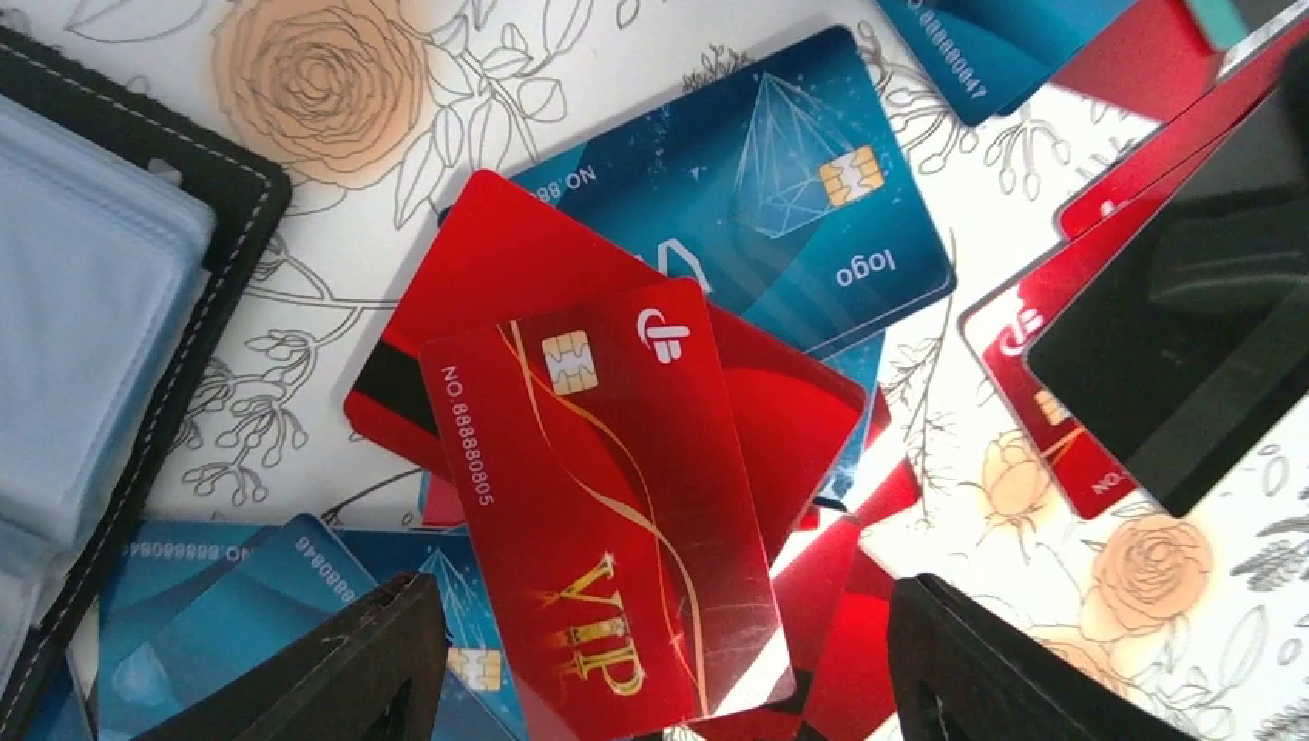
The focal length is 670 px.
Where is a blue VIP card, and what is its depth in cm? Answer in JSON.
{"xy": [752, 189], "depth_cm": 12.7}
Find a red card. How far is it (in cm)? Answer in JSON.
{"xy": [579, 392], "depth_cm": 12.5}
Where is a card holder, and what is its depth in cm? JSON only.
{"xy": [233, 181], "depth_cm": 12.2}
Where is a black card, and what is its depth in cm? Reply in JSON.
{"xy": [1170, 355], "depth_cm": 14.1}
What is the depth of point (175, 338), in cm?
12.1
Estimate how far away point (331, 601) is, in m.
0.13
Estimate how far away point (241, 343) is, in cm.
12.9
